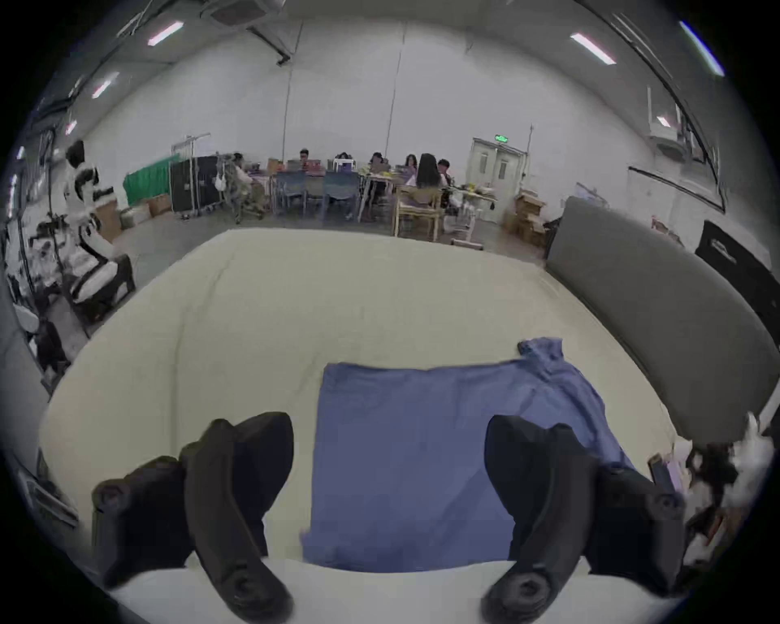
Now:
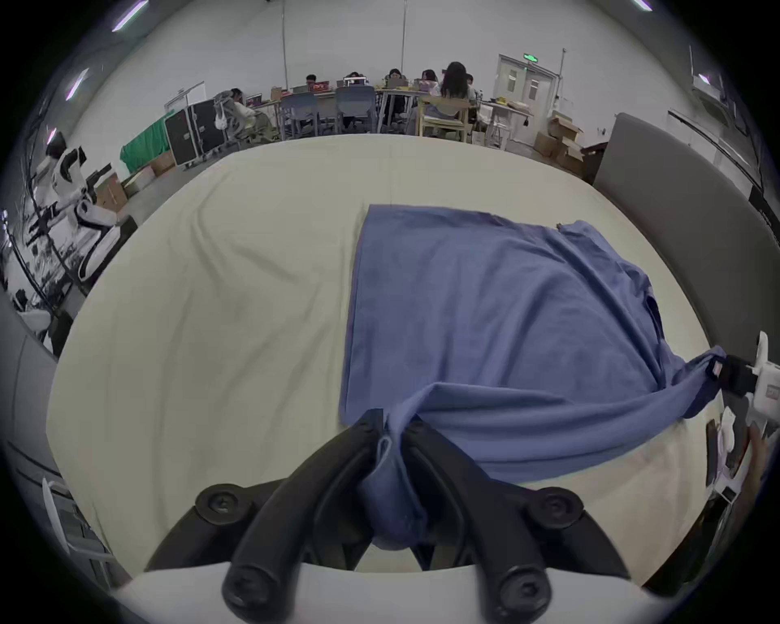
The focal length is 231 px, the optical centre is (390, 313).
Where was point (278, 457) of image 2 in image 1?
[288, 481]
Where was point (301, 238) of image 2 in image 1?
[298, 341]
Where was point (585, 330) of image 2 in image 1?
[494, 408]
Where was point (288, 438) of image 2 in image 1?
[295, 471]
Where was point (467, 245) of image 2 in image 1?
[413, 351]
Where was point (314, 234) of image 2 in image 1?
[307, 339]
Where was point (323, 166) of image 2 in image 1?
[312, 270]
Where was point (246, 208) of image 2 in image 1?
[253, 303]
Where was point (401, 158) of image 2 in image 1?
[374, 266]
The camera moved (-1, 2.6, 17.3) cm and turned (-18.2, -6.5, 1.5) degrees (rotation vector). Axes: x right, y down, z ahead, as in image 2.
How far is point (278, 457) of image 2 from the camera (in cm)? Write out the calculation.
Match in image 1: (288, 481)
Lens distortion: too large to triangulate
Estimated depth ≈ 16.4 cm
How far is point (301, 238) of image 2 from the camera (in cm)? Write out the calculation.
Match in image 1: (298, 341)
Lens distortion: too large to triangulate
Estimated depth ≈ 33.9 cm
